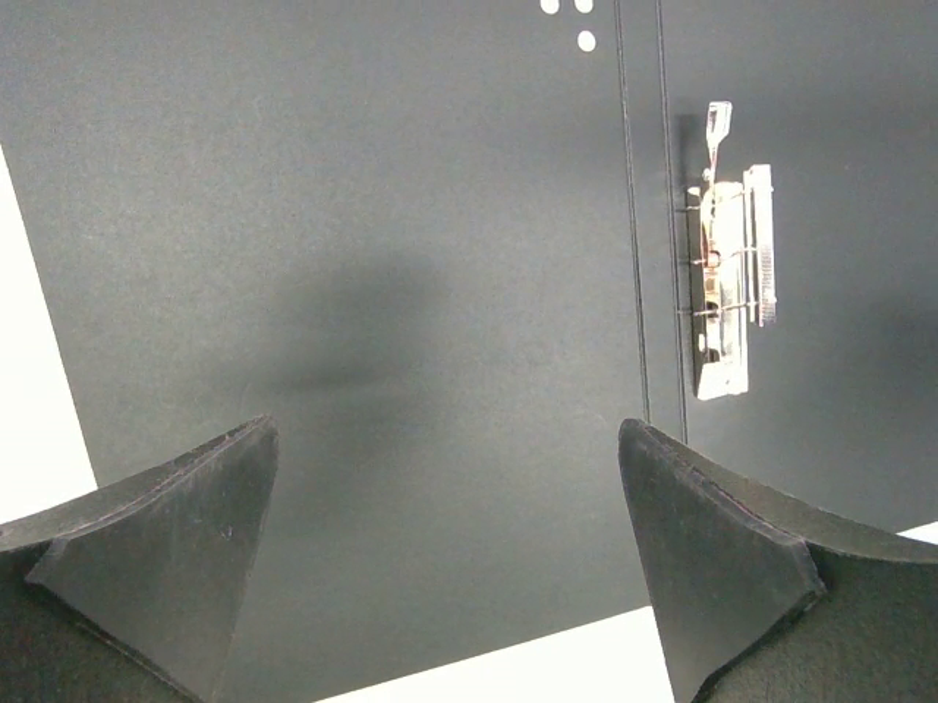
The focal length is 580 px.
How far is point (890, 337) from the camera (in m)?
0.30
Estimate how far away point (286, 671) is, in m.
0.25
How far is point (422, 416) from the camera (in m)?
0.25
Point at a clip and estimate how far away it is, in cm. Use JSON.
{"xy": [726, 293], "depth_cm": 27.0}
